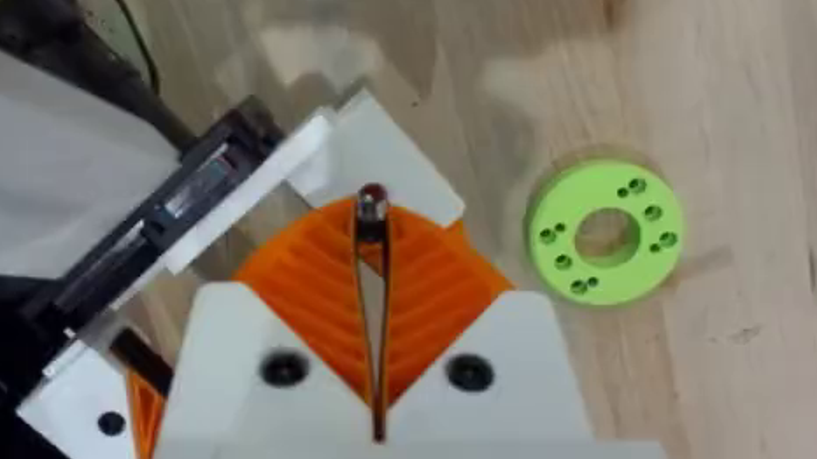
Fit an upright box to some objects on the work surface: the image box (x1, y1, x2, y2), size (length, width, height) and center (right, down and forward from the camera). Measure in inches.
lime green ring: [528, 159, 686, 307], [3.4, 3.4, 0.8], [4.5, 0.0, 15.5] in

